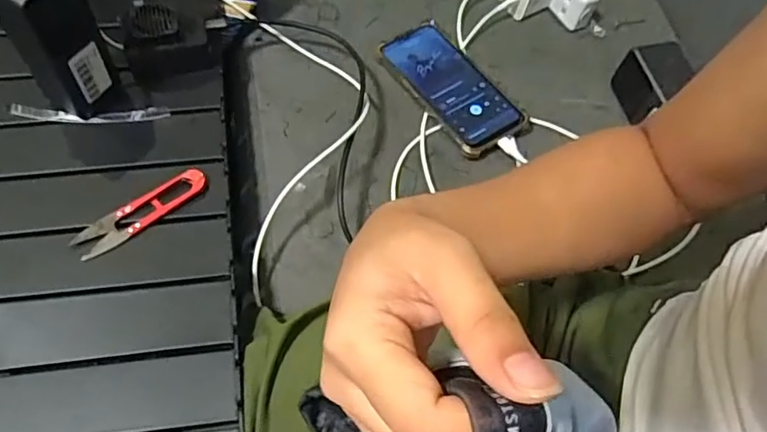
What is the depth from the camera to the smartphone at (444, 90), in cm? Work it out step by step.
Opposite edges: (401, 34), (499, 141)
True span parallel to the image plane ≈ 14.9 cm
Span in the image = √((499 − 401)² + (141 − 34)²) = 145 px
Focal length ≈ 570 px
Distance = focal length × true span / span in the image = 570 × 14.9 / 145 = 58.6 cm
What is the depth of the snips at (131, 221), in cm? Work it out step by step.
Opposite edges: (77, 248), (204, 172)
True span parallel to the image plane ≈ 12.5 cm
Span in the image = √((204 − 77)² + (248 − 172)²) = 148 px
Distance = focal length × true span / span in the image = 570 × 12.5 / 148 = 48.1 cm
